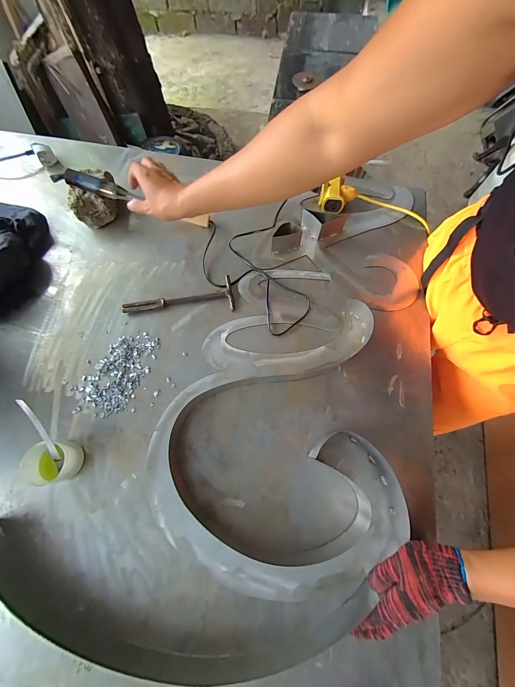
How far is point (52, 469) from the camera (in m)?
0.409
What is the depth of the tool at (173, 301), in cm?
56.0
